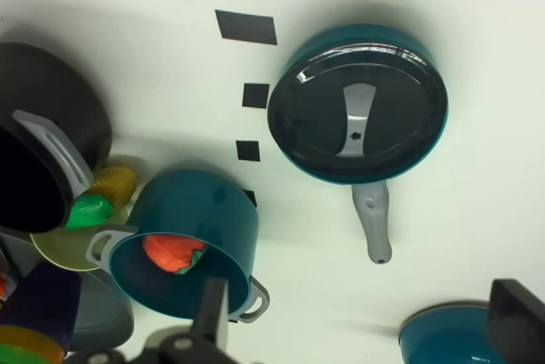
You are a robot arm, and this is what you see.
- If a tracker's offset is estimated x minus true x (rightward positive), and it put the estimate on the dark grey lid when the truth was the blue kettle, is the offset positive or negative?
a. negative b. positive
- a
- If a vertical crop line were drawn between the blue kettle and the dark grey lid, which side, left or right, should you keep to retain the dark grey lid?
a. right b. left
- b
